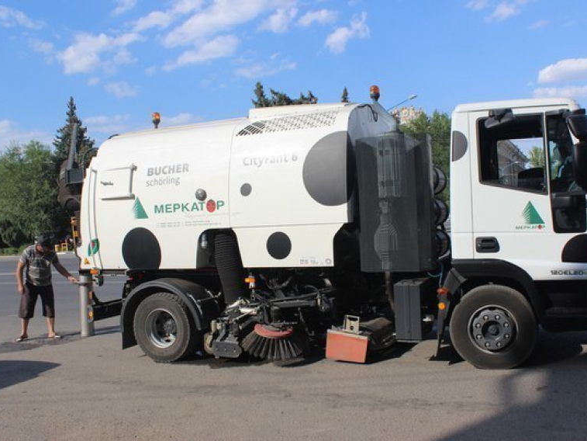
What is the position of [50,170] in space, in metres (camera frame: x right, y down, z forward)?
(-28.03, -5.76, 62.63)

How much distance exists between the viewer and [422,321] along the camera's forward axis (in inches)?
231

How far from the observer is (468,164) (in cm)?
558

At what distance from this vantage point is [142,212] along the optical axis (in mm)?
6844

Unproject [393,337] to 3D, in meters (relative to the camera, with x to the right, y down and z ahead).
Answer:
(1.20, 1.40, 6.48)

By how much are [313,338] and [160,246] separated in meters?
2.28

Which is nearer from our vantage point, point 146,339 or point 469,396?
point 469,396

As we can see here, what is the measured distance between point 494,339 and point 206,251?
3.41 m

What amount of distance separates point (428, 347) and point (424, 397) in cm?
198

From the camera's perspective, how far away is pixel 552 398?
4703 mm

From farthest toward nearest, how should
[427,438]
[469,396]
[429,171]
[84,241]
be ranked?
[84,241] > [429,171] > [469,396] > [427,438]

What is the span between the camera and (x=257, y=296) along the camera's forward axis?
6.46 meters

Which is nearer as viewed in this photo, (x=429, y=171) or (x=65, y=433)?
(x=65, y=433)

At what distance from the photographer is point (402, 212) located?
5.85 metres

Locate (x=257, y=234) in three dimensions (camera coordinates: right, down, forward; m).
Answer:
(-0.42, 0.16, 6.29)

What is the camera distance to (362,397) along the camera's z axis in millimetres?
5047

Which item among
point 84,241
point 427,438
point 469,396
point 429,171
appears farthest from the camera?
point 84,241

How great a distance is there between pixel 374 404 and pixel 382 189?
223 cm

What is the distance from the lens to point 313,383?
5.58 meters

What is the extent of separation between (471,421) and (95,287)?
43.8 ft

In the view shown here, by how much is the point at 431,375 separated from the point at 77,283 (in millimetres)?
5816

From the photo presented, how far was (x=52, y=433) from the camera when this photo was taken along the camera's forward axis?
450 centimetres

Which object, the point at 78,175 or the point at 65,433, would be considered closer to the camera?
the point at 65,433
